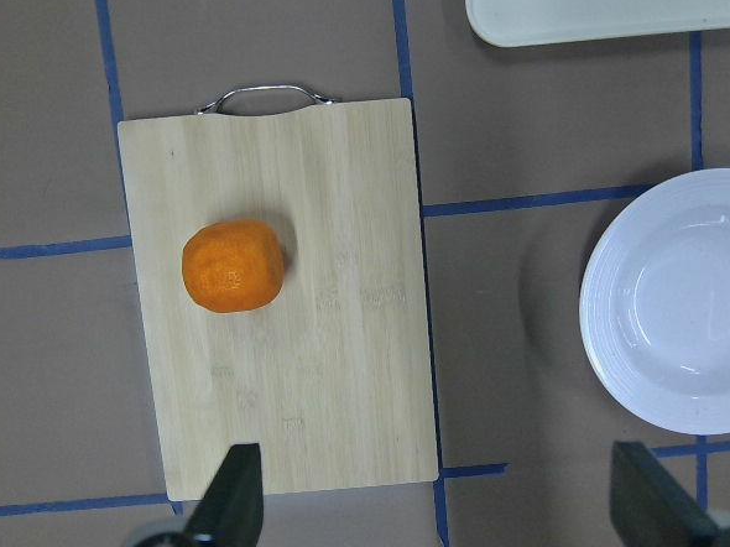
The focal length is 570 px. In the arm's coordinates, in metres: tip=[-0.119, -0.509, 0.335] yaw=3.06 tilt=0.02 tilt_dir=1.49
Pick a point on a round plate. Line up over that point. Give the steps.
Round plate: pixel (678, 306)
Where the gripper would land: (401, 270)
Gap right in the picture: about 0.244 m
Gap up in the picture: about -0.035 m
Picture right, in the arm's axes = (cos(yaw), sin(yaw)) = (cos(3.06), sin(3.06)) = (-0.997, 0.082)
Picture up, in the arm's axes = (-sin(yaw), cos(yaw)) = (-0.082, -0.997)
Move = gap right * picture right + gap up * picture up = 0.244 * (-0.997, 0.082) + (-0.035) * (-0.082, -0.997) = (-0.240, 0.055) m
Target = tip + move = (-0.119, -0.509) + (-0.240, 0.055) = (-0.359, -0.454) m
Length of the move = sqrt((-0.240)^2 + 0.055^2) = 0.246 m
Lined up to begin with (within 0.02 m)? 0.246 >= 0.02, so no
